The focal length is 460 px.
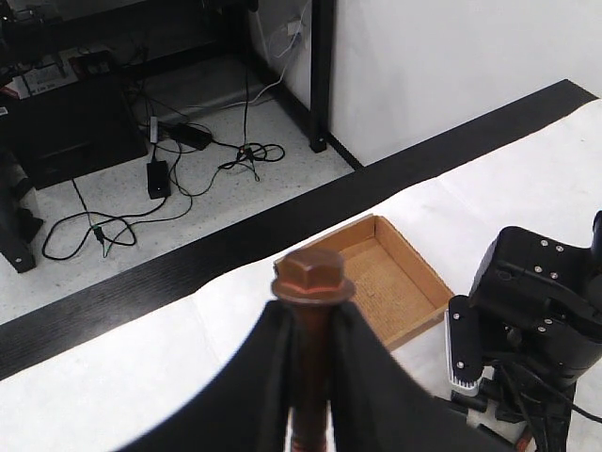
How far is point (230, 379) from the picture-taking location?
0.080 metres

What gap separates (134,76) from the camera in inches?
81.81

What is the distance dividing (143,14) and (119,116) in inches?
25.14

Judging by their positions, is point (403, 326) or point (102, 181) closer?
point (403, 326)

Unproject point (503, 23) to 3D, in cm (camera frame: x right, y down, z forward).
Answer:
(39.4, -35.7, 91.6)

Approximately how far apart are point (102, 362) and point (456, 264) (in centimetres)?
44.1

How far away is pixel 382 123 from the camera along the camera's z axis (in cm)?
142.8

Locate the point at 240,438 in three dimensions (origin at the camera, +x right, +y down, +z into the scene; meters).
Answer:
(-0.008, 0.031, 0.062)

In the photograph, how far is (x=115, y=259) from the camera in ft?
4.866

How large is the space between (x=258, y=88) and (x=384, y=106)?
2.738 feet

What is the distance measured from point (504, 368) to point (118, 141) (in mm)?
1605

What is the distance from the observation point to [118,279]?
1.961 ft

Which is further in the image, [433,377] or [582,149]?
[582,149]

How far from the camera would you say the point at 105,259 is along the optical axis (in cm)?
148.7

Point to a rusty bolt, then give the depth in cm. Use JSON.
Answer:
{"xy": [311, 282], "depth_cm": 10.5}

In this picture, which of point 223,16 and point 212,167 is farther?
point 223,16

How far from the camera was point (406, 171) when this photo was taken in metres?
0.714

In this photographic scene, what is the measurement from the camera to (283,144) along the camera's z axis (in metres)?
1.830
